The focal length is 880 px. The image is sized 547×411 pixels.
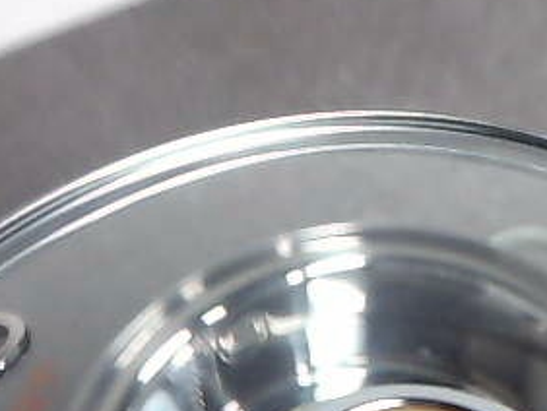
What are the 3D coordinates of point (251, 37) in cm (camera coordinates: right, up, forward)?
(-1.7, 14.1, 77.3)

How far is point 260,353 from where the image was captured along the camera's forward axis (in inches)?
7.27

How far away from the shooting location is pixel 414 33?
762 mm

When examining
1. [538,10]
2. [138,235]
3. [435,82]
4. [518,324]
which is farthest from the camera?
[538,10]

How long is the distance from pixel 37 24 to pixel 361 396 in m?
0.71

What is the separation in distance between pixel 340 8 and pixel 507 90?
0.591 ft

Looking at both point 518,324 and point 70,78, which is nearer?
point 518,324

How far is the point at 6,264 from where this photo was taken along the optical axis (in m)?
0.20

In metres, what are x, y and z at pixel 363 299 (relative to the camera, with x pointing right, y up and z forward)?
(0.019, -0.020, 0.188)

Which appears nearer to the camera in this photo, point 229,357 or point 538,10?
point 229,357

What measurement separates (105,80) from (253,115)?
128 mm

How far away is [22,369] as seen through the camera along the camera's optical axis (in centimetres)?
18.6

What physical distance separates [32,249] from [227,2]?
63.7 cm

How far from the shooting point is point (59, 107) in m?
0.72

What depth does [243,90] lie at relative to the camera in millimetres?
721

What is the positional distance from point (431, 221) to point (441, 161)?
0.02m

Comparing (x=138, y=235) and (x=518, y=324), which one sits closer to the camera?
(x=518, y=324)

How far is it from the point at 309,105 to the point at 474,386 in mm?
534

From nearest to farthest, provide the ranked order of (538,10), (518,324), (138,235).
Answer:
(518,324) → (138,235) → (538,10)

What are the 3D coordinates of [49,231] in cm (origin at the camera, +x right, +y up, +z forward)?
(-4.9, -0.6, 20.7)

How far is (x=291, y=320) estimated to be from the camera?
0.19 m

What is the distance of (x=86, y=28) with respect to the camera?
798mm

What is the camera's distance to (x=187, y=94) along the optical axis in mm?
722
